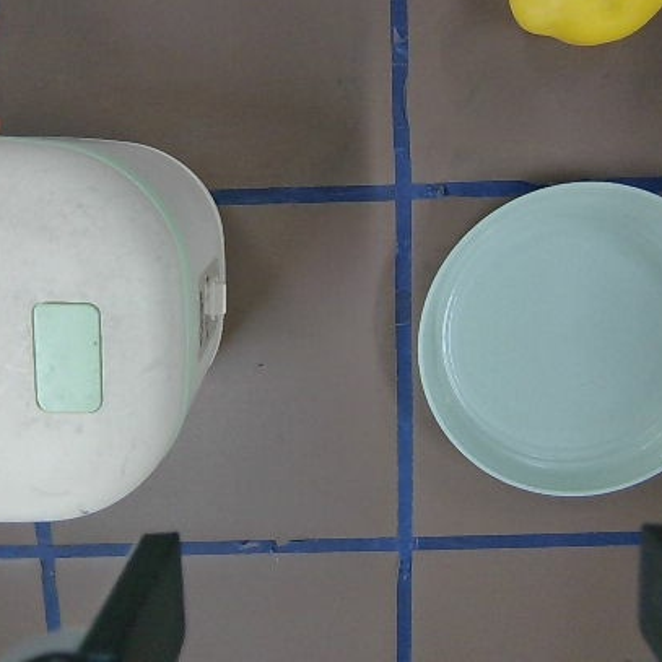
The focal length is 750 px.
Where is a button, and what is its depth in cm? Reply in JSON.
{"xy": [65, 327], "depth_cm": 29.4}
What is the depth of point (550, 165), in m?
0.46
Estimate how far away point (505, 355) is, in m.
0.48
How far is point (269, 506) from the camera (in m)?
0.51
